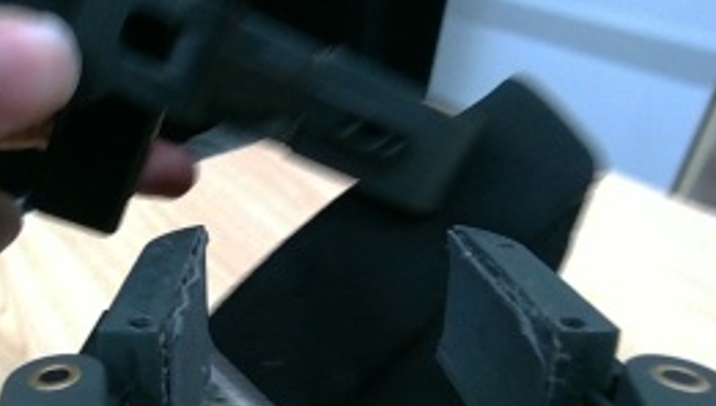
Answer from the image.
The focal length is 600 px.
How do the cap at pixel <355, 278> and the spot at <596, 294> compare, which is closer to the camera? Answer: The cap at pixel <355, 278>
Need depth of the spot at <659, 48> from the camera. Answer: 134.1cm
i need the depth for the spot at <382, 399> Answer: 13.7cm
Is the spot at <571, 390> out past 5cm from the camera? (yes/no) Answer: Yes
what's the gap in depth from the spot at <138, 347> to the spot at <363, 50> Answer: 136.2cm
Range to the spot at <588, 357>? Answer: 7.3cm
